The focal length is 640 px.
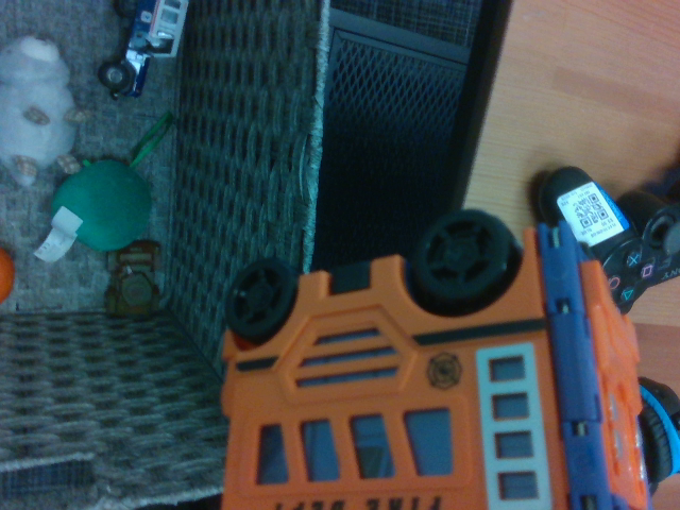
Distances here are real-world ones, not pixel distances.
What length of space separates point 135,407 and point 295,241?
9.62 inches

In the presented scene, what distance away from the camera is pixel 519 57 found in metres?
0.367

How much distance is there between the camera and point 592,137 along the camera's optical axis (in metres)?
0.402

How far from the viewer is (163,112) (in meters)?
0.763

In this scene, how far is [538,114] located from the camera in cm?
38.2

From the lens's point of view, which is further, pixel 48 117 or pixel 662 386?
pixel 48 117

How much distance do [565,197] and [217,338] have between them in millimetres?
413

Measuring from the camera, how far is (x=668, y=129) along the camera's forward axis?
16.69 inches

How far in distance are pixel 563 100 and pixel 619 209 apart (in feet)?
0.239

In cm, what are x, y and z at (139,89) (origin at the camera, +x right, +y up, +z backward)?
(-21.9, 18.3, -70.9)

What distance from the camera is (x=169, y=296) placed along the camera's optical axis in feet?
2.682

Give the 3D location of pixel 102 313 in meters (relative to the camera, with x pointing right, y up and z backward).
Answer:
(-0.288, -0.070, -0.787)

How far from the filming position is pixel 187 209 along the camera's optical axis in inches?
29.30

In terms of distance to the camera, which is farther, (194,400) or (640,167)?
(194,400)

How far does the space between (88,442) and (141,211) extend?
296 mm

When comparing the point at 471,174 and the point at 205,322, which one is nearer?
the point at 471,174

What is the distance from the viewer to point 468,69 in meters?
0.380

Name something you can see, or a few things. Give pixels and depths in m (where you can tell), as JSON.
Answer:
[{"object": "basket wall", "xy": [245, 159], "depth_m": 0.579}, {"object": "toy car", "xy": [425, 404]}]
